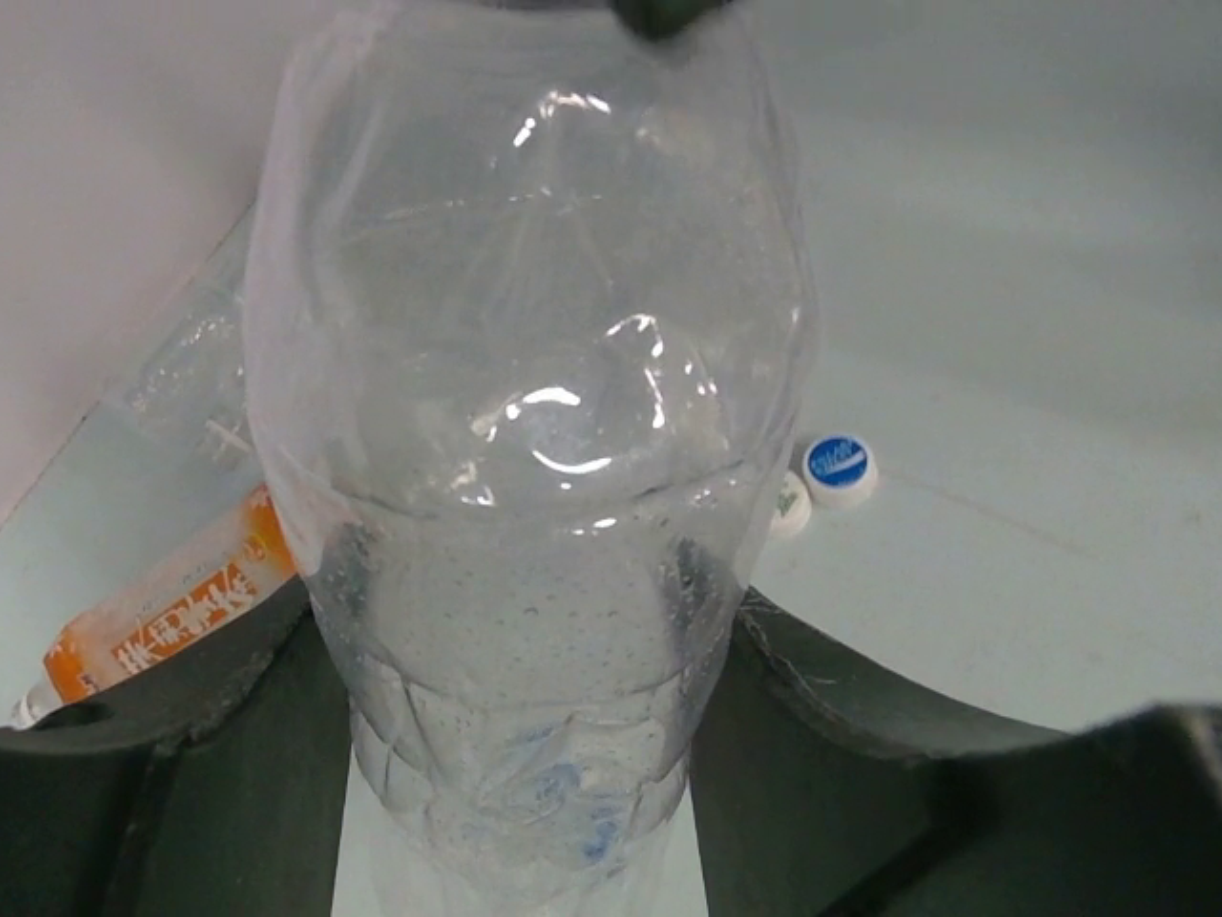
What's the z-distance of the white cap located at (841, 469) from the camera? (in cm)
35.1 centimeters

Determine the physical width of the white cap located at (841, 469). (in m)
0.030 meters

